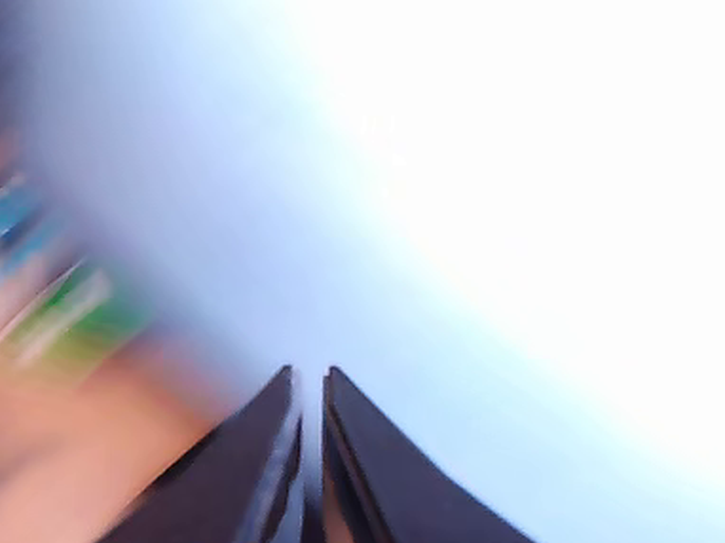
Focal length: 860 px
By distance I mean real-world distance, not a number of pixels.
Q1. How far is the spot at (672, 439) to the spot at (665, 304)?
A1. roughly 50 mm

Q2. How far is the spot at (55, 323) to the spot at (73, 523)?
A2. roughly 159 mm

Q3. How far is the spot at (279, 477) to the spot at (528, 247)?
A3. roughly 209 mm

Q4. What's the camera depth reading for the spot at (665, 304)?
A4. roughly 277 mm

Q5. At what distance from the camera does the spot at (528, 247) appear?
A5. roughly 296 mm

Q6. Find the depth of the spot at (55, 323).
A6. roughly 637 mm

